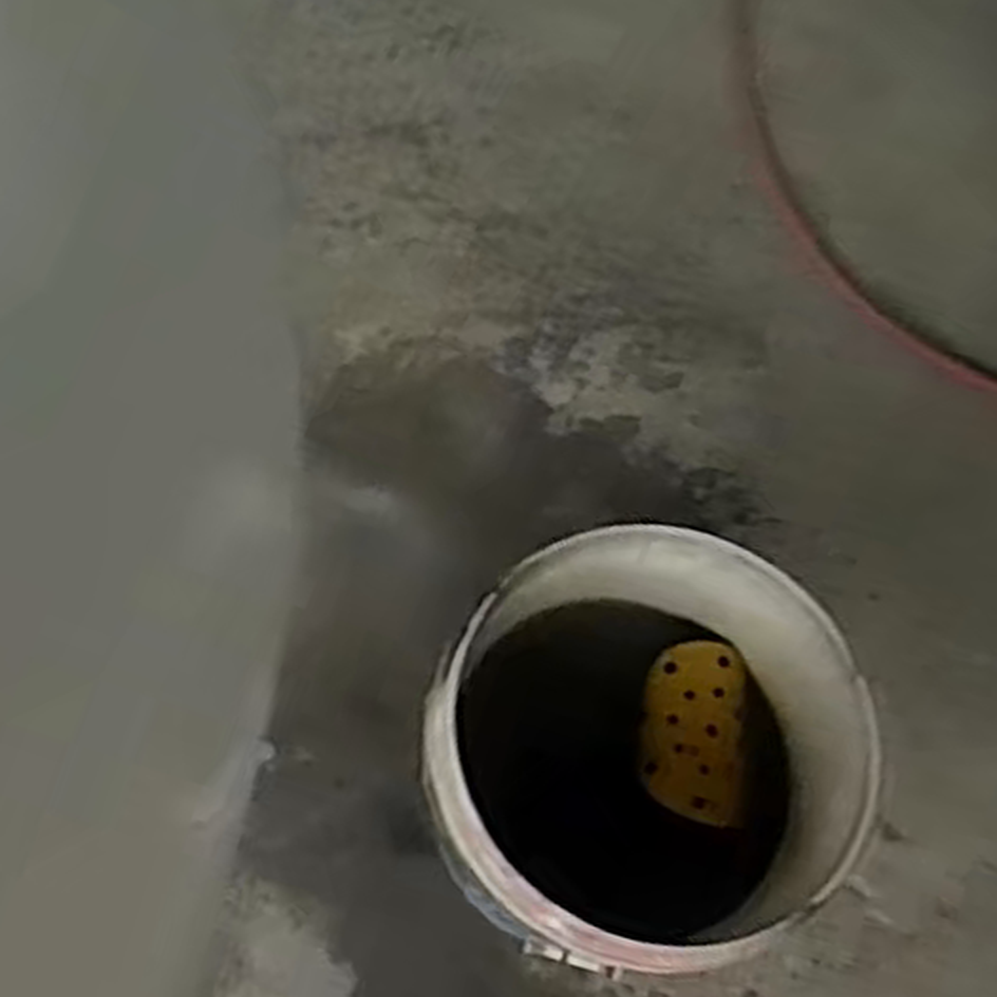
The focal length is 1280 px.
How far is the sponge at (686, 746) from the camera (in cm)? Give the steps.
Edges: (693, 640), (693, 822)
Actual size ≈ 14.8 cm
Size in pixels = 822 − 640 = 182 px
Distance from the camera = focal length × actual size / size in pixels = 1280 × 14.8 / 182 = 104.1 cm
